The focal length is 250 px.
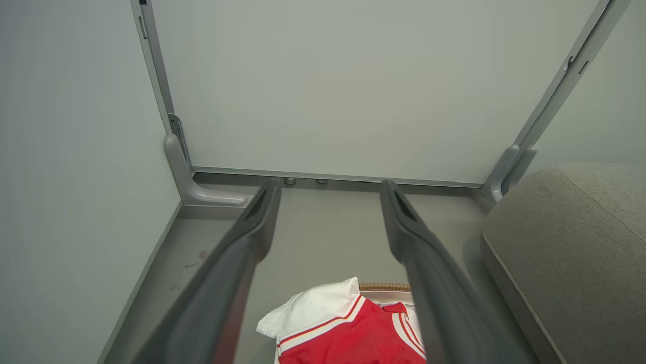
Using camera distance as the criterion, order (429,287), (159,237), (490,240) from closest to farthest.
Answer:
1. (429,287)
2. (159,237)
3. (490,240)

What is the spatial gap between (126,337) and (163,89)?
1.677 ft

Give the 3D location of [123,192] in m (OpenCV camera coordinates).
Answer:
(-0.324, 0.031, 0.383)

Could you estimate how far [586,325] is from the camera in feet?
1.17

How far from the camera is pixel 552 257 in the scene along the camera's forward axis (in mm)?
423

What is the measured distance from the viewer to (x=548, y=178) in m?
0.47

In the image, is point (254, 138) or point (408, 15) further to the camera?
point (254, 138)

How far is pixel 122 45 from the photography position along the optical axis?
1.147 feet

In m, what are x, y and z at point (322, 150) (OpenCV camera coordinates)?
(-0.005, -0.067, 0.704)

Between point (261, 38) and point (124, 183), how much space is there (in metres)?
0.38

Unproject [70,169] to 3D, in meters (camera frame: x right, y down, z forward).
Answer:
(-0.306, -0.005, 0.279)

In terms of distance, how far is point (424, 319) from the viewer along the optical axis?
2.59 inches

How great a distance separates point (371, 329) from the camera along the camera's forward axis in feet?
1.10

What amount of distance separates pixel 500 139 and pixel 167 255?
968 millimetres

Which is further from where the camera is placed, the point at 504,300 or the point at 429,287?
the point at 504,300

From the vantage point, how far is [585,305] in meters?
0.36

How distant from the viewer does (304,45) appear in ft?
1.75

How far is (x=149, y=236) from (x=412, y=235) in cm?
54.2

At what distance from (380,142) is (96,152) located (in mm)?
611

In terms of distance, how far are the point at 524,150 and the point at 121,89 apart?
1.02 m

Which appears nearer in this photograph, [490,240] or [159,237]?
[159,237]

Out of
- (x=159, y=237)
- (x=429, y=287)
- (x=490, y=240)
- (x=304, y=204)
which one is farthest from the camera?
(x=304, y=204)

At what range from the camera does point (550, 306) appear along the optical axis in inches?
16.31
